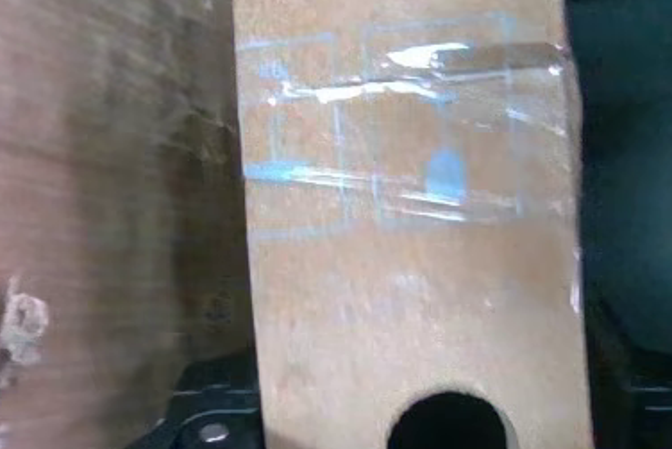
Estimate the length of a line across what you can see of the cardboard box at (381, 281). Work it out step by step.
Real size ~ 5.4 cm
Endpoints: (251, 289), (580, 269)
Size in the image = sqrt((580 - 251)**2 + (289 - 269)**2) = 330 px
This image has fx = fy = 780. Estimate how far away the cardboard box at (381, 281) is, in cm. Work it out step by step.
Distance from the camera = focal length * real size / size in the image = 780 * 5.4 / 330 = 12.8 cm
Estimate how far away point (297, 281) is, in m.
0.13
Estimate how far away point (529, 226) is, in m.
0.12
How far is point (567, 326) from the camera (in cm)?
12.5
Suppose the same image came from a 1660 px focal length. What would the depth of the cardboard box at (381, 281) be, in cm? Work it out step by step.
Distance from the camera = focal length * real size / size in the image = 1660 * 5.4 / 330 = 27.2 cm
